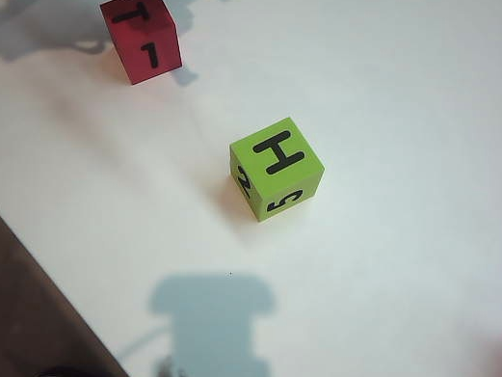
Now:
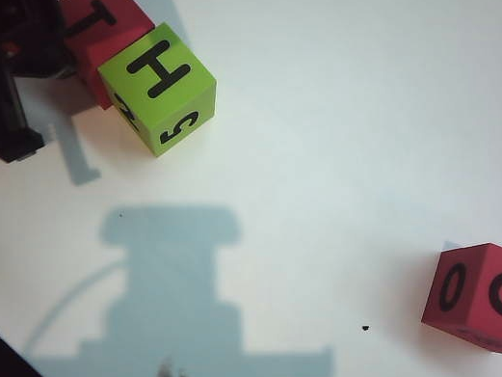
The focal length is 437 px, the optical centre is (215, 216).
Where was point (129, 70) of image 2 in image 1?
[255, 150]
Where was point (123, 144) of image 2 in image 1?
[234, 210]
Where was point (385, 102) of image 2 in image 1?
[474, 193]
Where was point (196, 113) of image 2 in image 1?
[301, 191]
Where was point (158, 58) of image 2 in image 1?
[279, 144]
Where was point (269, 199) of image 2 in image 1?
[361, 270]
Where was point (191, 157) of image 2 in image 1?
[291, 227]
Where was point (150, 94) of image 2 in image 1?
[268, 171]
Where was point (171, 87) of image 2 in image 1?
[286, 168]
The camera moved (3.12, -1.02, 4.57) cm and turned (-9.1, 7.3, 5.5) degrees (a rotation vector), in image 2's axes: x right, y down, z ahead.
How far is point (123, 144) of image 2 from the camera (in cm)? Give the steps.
Same point in image 1: (234, 210)
Lens distortion: small
Without the rotation = (234, 210) rotated by (9.1, -7.3, -5.5) degrees = (174, 141)
Disparity in x = 174 - 123 = 51 px
Pixels from centre = 174 - 215 = -41 px
Depth = (focal length * move right - pixels from centre * move ahead) / disparity = (437 * 3.12 - (-41) * 4.57) / 51 = (1363.44 - (-187.37)) / 51 = 1550.81 / 51 = 30.4 cm
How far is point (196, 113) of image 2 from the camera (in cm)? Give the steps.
Same point in image 1: (301, 191)
Lens distortion: small
Without the rotation = (301, 191) rotated by (9.1, -7.3, -5.5) degrees = (239, 116)
Disparity in x = 239 - 196 = 43 px
Pixels from centre = 239 - 215 = 24 px
Depth = (focal length * move right - pixels from centre * move ahead) / disparity = (437 * 3.12 - 24 * 4.57) / 43 = (1363.44 - 109.68) / 43 = 1253.76 / 43 = 29.2 cm
